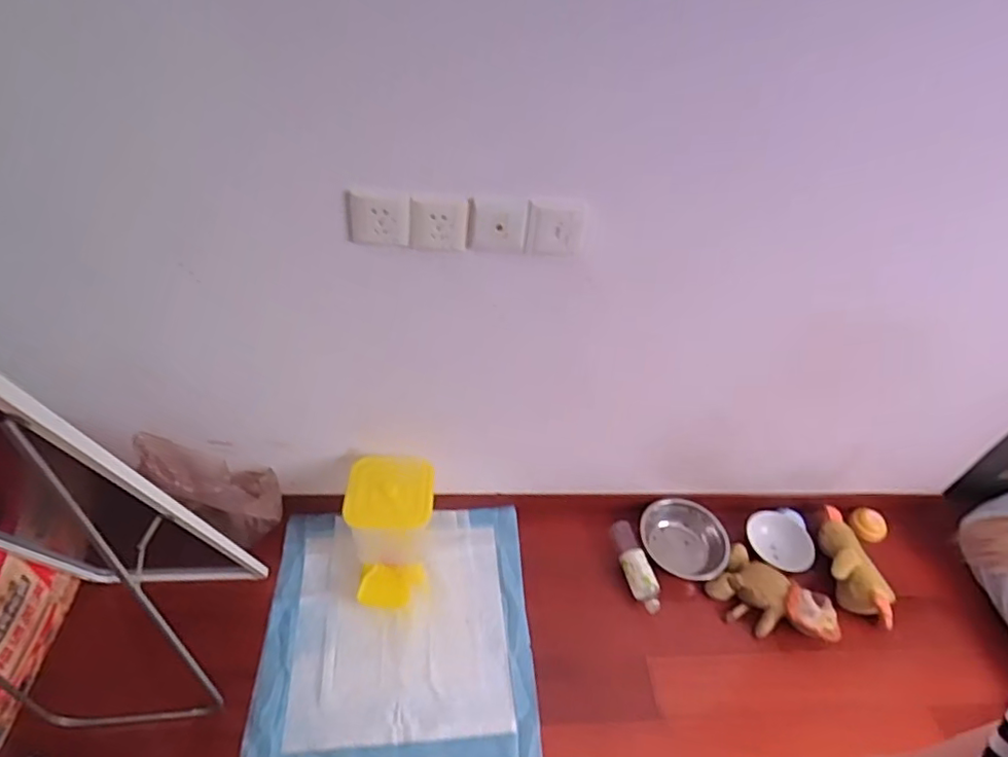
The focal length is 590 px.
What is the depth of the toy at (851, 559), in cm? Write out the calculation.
Opposite edges: (820, 522), (891, 629)
Actual span ≈ 31.8 cm
Apparent span = √((891 − 820)² + (629 − 522)²) = 128 px
Depth = focal length × actual span / apparent span = 590 × 31.8 / 128 = 146.6 cm
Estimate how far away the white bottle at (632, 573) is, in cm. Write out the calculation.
Opposite edges: (615, 522), (656, 613)
Actual span ≈ 24.1 cm
Apparent span = √((656 − 615)² + (613 − 522)²) = 100 px
Depth = focal length × actual span / apparent span = 590 × 24.1 / 100 = 142.2 cm
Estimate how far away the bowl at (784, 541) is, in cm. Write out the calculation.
Opposite edges: (748, 541), (813, 541)
Actual span ≈ 16.6 cm
Apparent span = 813 − 748 = 65 px
Depth = focal length × actual span / apparent span = 590 × 16.6 / 65 = 150.7 cm
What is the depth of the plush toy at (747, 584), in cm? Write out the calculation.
Opposite edges: (705, 582), (771, 632)
Actual span ≈ 19.5 cm
Apparent span = √((771 − 705)² + (632 − 582)²) = 83 px
Depth = focal length × actual span / apparent span = 590 × 19.5 / 83 = 138.6 cm
